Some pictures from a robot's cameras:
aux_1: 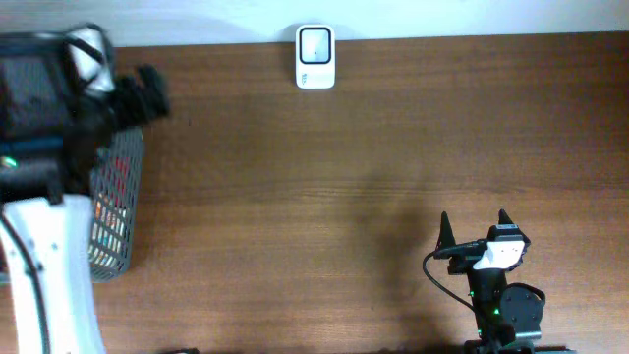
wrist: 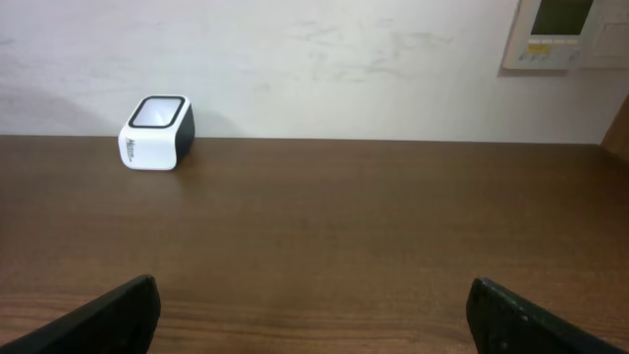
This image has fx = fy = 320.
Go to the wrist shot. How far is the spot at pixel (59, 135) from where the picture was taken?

63.7 cm

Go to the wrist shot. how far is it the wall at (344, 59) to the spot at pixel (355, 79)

4.3 cm

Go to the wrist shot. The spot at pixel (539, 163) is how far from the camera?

55.3 cm

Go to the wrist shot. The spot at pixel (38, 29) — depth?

54.3 cm

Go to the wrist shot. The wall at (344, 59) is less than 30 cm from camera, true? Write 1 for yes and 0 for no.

0

